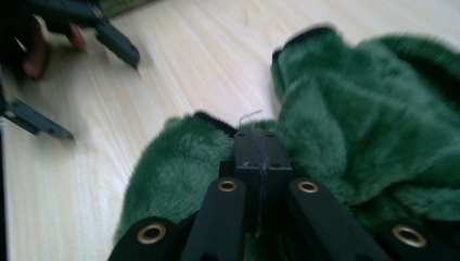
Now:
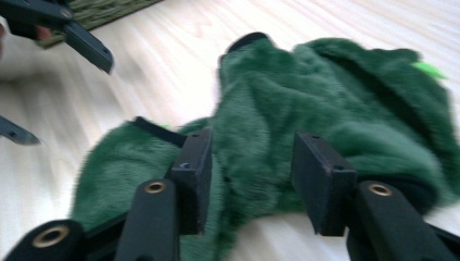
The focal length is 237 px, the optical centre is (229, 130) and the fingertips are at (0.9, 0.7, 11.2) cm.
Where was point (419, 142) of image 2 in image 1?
out of view
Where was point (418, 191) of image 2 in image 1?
out of view
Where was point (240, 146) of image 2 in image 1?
[314, 155]
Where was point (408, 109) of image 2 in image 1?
out of view
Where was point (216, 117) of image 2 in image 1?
[284, 119]
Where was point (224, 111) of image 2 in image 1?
[292, 112]
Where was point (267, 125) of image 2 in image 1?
[342, 132]
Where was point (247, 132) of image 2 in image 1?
[323, 139]
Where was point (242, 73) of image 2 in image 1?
[308, 71]
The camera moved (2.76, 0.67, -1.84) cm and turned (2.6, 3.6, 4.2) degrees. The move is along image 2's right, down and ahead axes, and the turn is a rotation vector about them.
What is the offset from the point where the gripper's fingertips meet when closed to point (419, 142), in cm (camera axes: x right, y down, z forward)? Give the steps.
Same point in image 1: out of view, so can't triangulate
Depth by eye ≈ 15.1 cm
Right of the camera = (x − centre x) × depth ÷ focal length = (419 − 229) × 15.1 ÷ 237 = 12.1 cm
Down from the camera = (y − centre y) × depth ÷ focal length = (142 − 130) × 15.1 ÷ 237 = 0.8 cm
Offset = (right, down, depth) − fingertips = (12.1, 0.8, 15.1) − (0.9, 0.7, 11.2) = (11.2, 0.1, 3.9) cm
Between the fingers? no
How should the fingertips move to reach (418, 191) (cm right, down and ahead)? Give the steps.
Same point in image 1: out of view, so can't triangulate
Depth by eye ≈ 10.3 cm
Right of the camera = (x − centre x) × depth ÷ focal length = (418 − 229) × 10.3 ÷ 237 = 8.2 cm
Down from the camera = (y − centre y) × depth ÷ focal length = (191 − 130) × 10.3 ÷ 237 = 2.7 cm
Offset = (right, down, depth) − fingertips = (8.2, 2.7, 10.3) − (0.9, 0.7, 11.2) = (7.3, 2.0, -0.9) cm
Between the fingers? no
